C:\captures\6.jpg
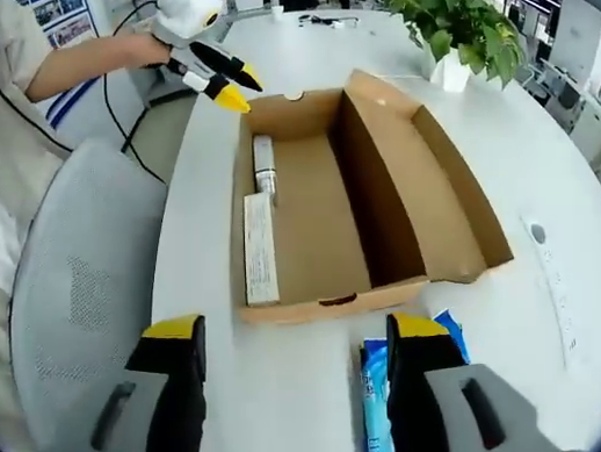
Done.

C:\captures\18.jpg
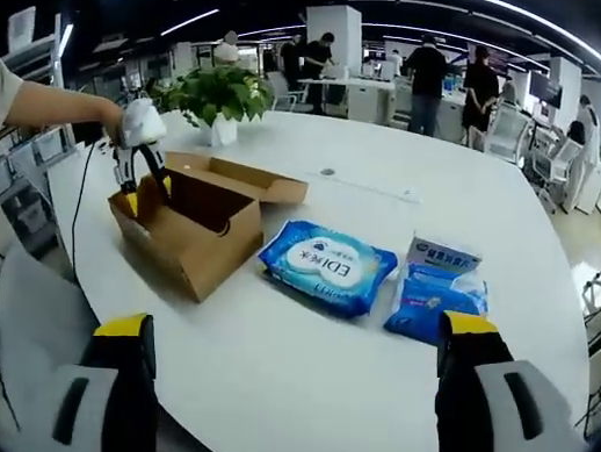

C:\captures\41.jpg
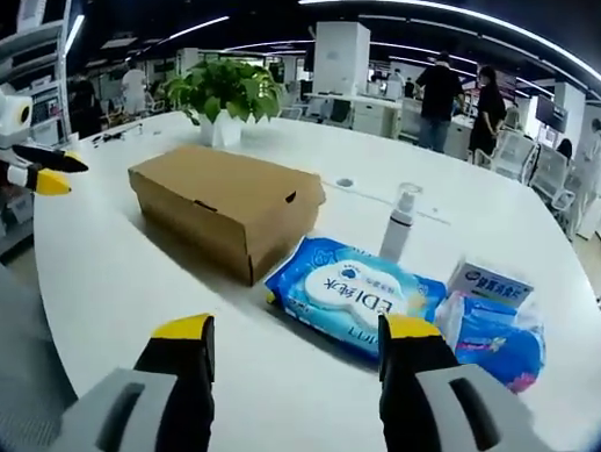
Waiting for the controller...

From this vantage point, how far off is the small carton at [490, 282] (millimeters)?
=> 224
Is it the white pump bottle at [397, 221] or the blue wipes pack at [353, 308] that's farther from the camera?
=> white pump bottle
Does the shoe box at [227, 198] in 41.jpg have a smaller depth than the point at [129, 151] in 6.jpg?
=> Yes.
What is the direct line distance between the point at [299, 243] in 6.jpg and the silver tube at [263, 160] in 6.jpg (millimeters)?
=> 127
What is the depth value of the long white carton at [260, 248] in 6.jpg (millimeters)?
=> 224
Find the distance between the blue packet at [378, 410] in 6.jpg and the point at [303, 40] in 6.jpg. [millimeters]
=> 1006
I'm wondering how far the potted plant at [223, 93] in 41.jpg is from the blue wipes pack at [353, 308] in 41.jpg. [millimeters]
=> 663
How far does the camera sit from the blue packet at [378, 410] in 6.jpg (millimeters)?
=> 167
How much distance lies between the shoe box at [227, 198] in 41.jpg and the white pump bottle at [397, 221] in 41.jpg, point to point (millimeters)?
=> 197
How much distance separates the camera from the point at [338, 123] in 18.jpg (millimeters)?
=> 1038
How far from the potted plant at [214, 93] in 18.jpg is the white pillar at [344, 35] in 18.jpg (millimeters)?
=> 5152
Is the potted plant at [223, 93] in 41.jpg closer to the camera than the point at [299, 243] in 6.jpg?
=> No.
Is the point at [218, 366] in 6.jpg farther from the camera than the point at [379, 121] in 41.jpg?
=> No.
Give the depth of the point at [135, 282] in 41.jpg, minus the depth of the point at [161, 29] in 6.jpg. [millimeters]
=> 80
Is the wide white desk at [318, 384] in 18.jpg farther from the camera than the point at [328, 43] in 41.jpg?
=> No.
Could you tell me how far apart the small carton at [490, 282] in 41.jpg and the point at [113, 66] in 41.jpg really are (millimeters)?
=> 6954
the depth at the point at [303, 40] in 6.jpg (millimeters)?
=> 708
